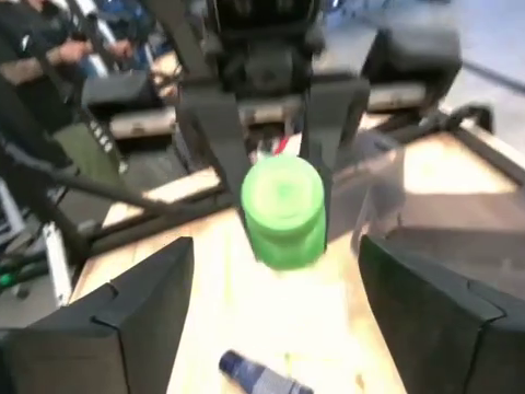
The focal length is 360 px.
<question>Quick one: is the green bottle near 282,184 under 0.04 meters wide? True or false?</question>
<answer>true</answer>
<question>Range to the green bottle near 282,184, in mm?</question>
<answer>92 millimeters</answer>
